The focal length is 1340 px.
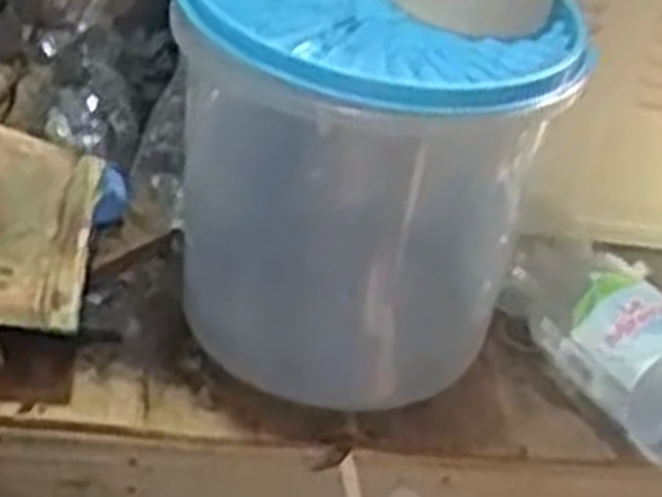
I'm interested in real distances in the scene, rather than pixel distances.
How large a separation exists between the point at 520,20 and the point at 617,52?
0.436ft

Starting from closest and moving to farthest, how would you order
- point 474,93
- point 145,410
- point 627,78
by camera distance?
1. point 474,93
2. point 145,410
3. point 627,78

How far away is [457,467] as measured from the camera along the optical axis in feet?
2.222

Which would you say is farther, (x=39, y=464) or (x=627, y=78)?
(x=627, y=78)

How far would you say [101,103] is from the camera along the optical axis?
31.30 inches

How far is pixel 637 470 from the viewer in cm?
69.2

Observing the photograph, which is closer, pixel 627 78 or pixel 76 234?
pixel 76 234

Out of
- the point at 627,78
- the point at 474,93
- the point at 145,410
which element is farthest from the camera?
the point at 627,78

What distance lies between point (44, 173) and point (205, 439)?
0.173 metres

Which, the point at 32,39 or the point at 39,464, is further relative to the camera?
the point at 32,39

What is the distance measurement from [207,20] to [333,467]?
23.4 cm

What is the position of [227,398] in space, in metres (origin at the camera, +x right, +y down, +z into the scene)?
(-0.052, 0.075, 0.668)

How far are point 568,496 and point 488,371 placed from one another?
80 mm

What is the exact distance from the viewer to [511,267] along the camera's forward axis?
2.446 feet

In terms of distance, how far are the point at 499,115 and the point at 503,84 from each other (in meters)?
0.014

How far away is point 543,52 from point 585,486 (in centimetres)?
22.8

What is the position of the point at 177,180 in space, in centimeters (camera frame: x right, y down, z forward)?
(-8.6, -3.8, 74.5)

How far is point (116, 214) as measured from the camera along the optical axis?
73.5 cm

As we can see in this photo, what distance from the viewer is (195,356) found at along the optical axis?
0.696 metres

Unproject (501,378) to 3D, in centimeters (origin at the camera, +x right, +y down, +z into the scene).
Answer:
(9.2, 7.0, 72.8)

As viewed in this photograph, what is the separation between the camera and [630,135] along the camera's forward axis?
82.0cm

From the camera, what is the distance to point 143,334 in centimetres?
70.9

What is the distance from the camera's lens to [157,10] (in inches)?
34.49
